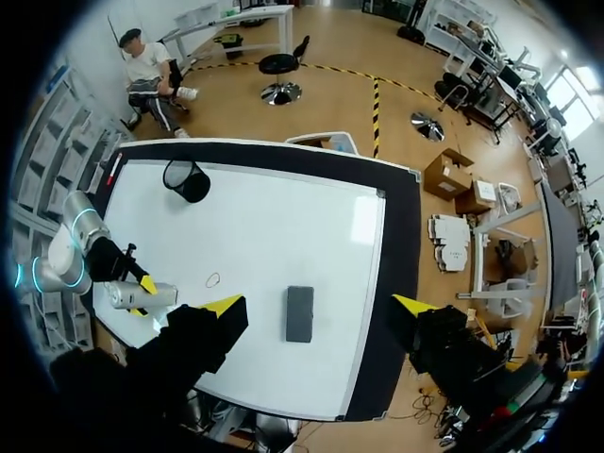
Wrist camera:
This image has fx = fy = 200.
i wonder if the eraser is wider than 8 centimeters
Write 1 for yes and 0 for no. 0
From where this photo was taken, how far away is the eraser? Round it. 34 centimeters.
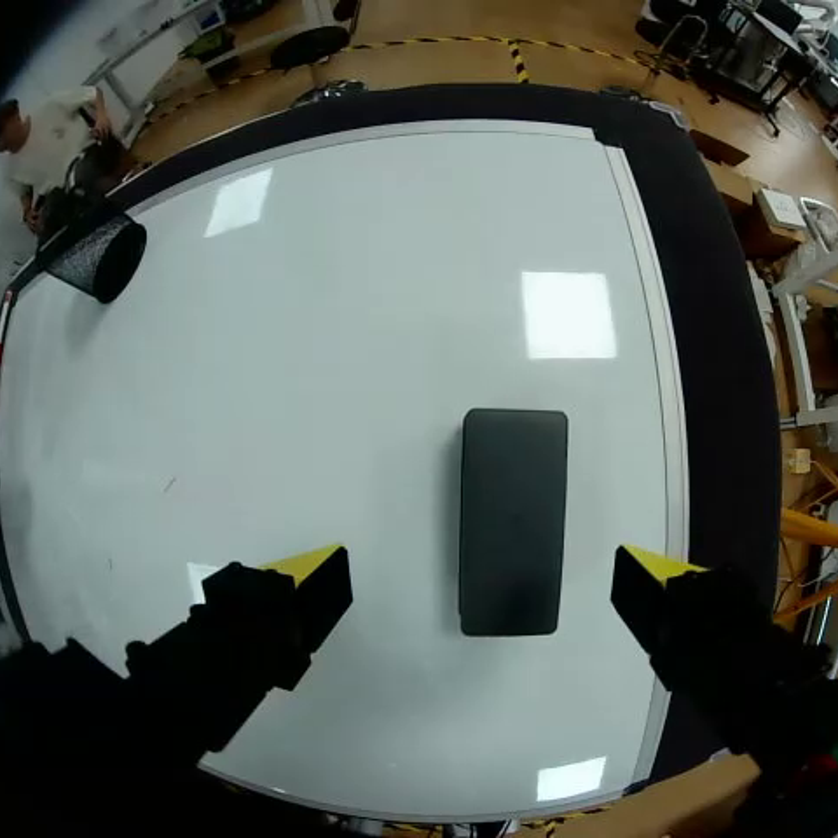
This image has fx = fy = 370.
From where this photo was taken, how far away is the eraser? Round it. 16 centimeters.
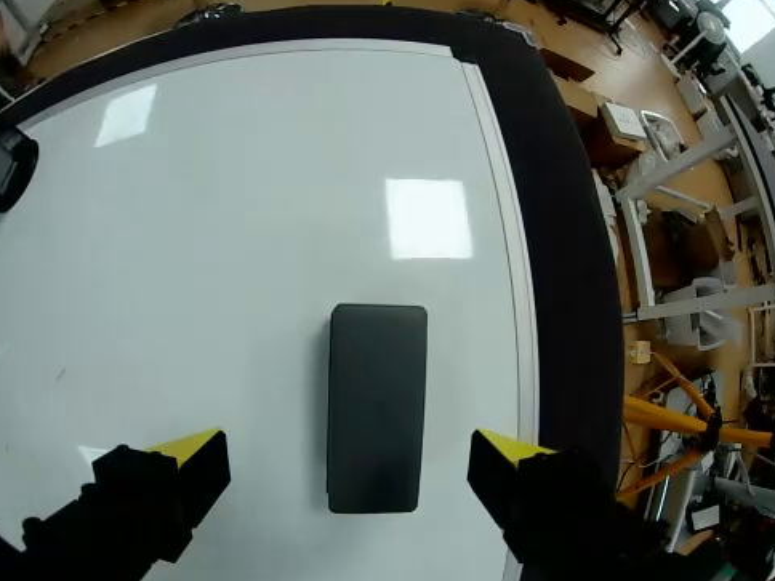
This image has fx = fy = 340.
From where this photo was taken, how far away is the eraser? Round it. 16 centimeters.
